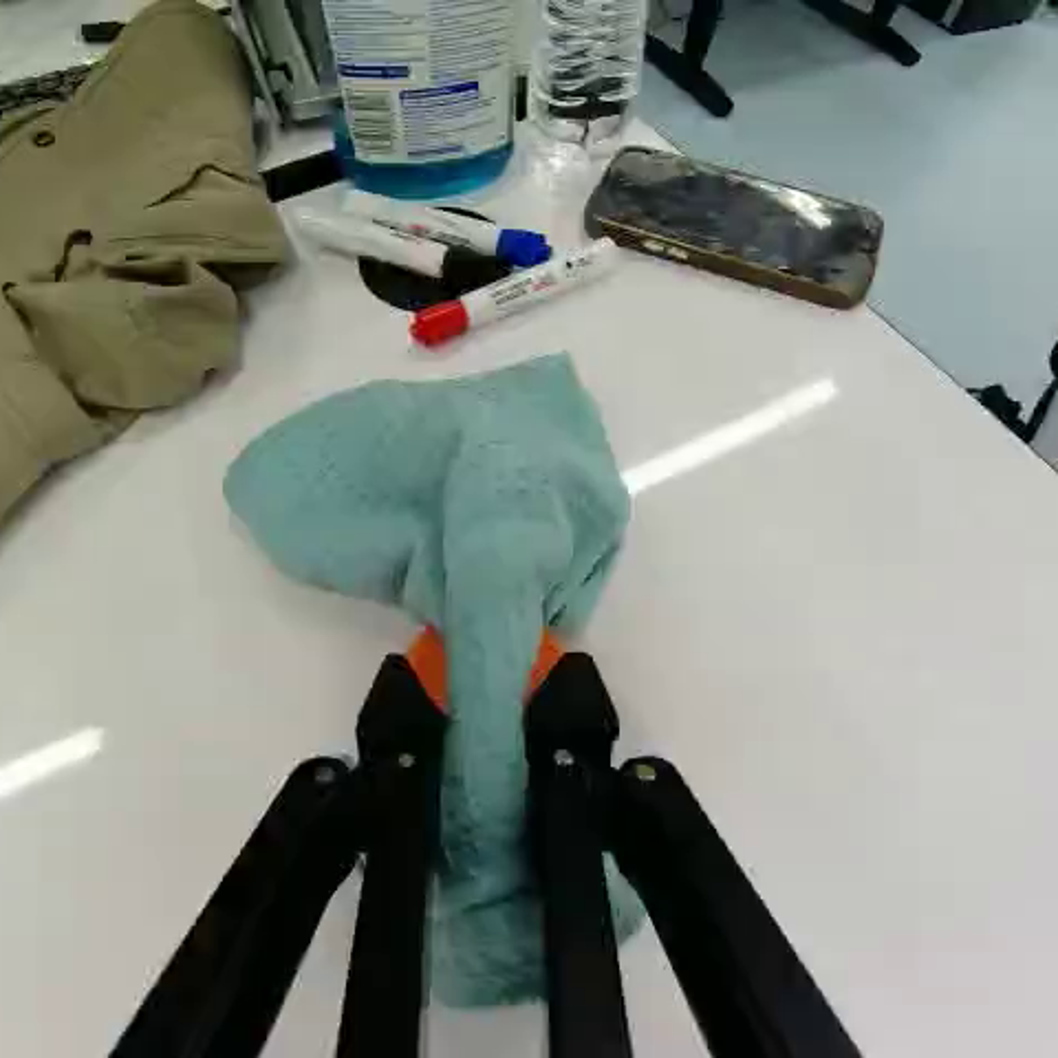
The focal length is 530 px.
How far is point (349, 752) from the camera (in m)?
0.194
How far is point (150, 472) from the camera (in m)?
0.245
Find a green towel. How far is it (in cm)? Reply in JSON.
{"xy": [516, 497], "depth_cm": 14.5}
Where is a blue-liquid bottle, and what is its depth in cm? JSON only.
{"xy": [422, 87], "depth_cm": 27.3}
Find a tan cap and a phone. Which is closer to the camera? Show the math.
Tan cap: at (117, 265), depth ≈ 23.2 cm
Phone: at (735, 225), depth ≈ 29.7 cm
Compare the depths: 23.2 < 29.7
Closer to the camera: tan cap
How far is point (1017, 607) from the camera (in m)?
0.215
